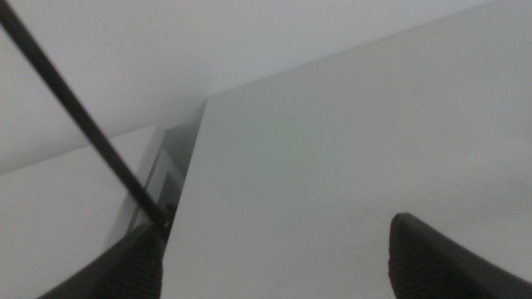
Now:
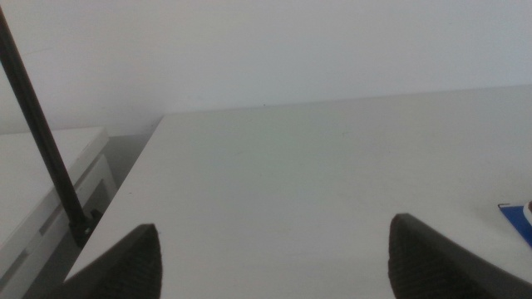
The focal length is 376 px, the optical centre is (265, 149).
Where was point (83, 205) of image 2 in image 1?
[157, 201]
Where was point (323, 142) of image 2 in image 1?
[369, 93]
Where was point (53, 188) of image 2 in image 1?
[128, 193]
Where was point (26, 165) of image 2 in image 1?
[99, 176]
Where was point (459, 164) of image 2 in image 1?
[521, 87]
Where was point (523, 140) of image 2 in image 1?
out of view
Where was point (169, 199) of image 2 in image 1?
[231, 185]
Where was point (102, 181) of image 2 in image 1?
[168, 174]
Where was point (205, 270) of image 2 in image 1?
[279, 248]
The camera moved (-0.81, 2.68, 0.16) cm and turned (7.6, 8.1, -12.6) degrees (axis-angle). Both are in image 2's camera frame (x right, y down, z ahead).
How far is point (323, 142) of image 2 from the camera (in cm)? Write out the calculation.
Same point in image 1: (369, 93)
Lens distortion: small
Without the rotation = (369, 93) rotated by (-7.6, -8.1, 12.6) degrees = (317, 161)
Disparity in y = 161 - 142 = 19 px
Pixels from centre = 161 - 149 = 12 px
Depth = (focal length * move down - pixels from centre * move ahead) / disparity = (376 * 2.68 - 12 * 0.16) / 19 = (1007.68 - 1.92) / 19 = 1005.76 / 19 = 52.9 cm
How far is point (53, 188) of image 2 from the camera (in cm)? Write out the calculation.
Same point in image 1: (128, 193)
Lens distortion: small
Without the rotation = (128, 193) rotated by (-7.6, -8.1, 12.6) degrees = (48, 209)
Disparity in y = 209 - 188 = 21 px
Pixels from centre = 209 - 149 = 60 px
Depth = (focal length * move down - pixels from centre * move ahead) / disparity = (376 * 2.68 - 60 * 0.16) / 21 = (1007.68 - 9.6) / 21 = 998.08 / 21 = 47.5 cm
